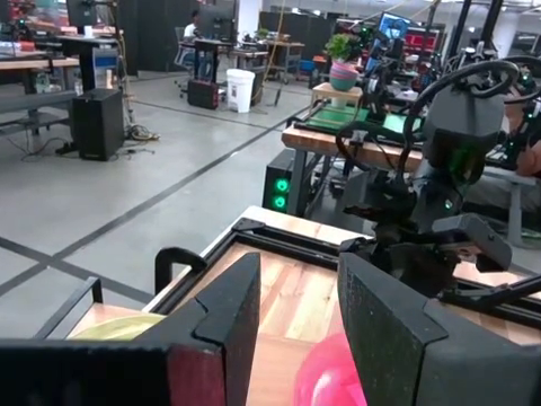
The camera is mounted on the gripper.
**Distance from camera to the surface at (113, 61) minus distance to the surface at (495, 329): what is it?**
147.0 in.

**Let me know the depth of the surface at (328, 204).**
105.1 in.

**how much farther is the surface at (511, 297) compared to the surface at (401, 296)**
22.0 in.

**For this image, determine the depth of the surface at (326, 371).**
13.2 in.

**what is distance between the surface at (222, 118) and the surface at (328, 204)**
114.5 in.

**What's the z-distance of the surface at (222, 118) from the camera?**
200.5 in.

